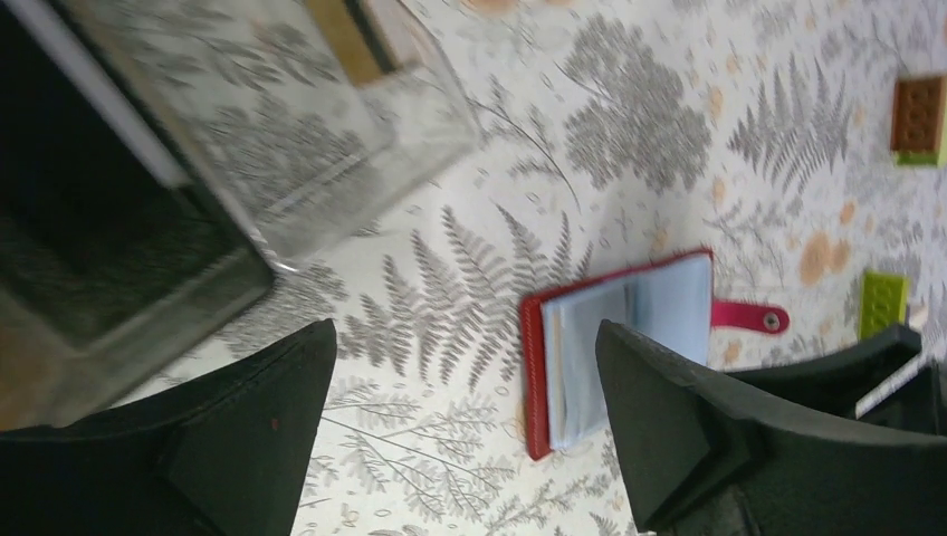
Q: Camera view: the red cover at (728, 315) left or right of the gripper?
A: right
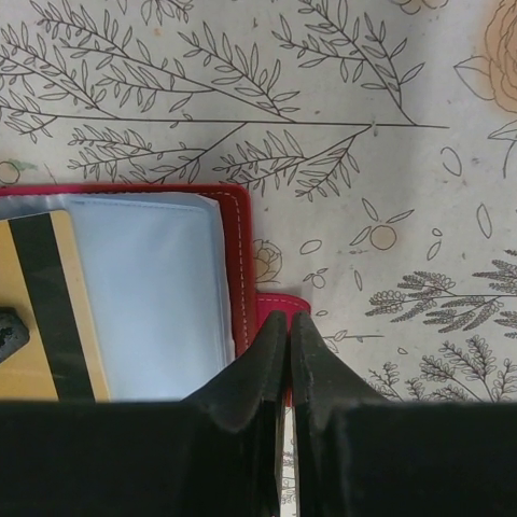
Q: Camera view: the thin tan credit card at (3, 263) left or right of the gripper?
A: left
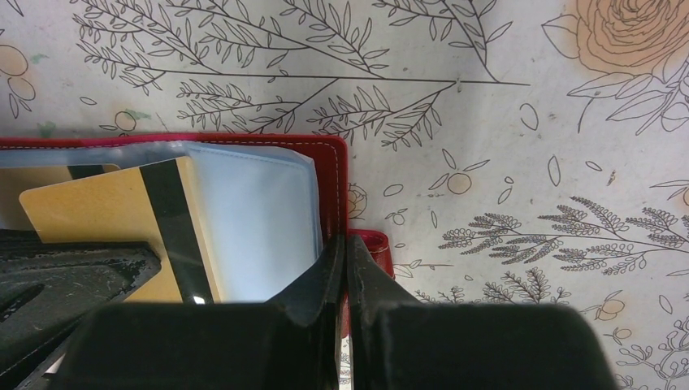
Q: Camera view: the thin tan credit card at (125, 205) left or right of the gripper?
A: left
